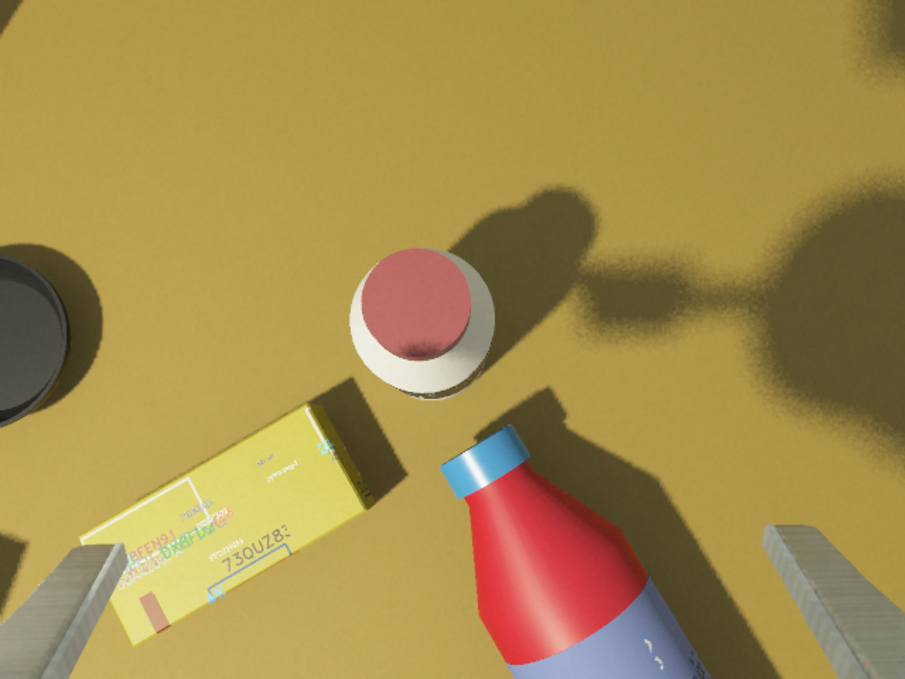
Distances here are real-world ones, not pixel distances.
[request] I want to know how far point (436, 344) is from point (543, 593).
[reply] 9 cm
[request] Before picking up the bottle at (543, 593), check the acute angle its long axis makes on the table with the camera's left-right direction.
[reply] 59°
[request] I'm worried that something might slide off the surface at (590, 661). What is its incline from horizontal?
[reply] 6°
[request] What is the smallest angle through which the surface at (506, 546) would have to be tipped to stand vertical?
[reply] 56°
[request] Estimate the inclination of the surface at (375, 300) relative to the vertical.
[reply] 90°
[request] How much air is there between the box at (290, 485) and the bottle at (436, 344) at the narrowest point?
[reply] 3 cm
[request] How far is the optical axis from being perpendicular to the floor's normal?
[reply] 83°
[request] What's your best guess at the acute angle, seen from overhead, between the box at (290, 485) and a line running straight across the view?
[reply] 30°
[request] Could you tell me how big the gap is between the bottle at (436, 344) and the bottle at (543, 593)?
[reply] 2 cm
